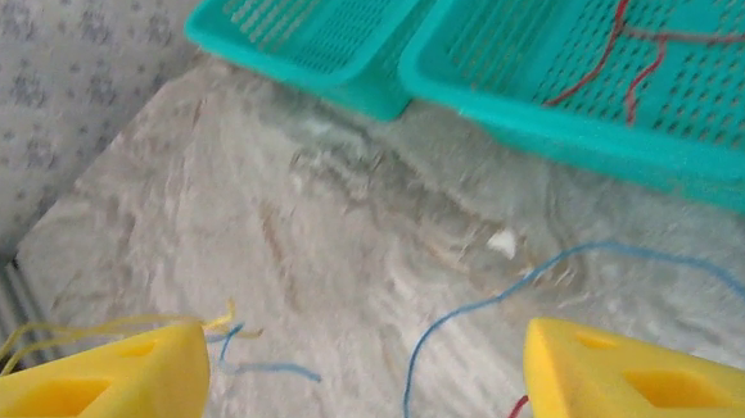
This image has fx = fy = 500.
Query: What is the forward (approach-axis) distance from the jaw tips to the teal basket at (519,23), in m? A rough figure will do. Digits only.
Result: 0.34
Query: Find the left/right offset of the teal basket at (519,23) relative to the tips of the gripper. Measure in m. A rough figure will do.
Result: right by 0.13
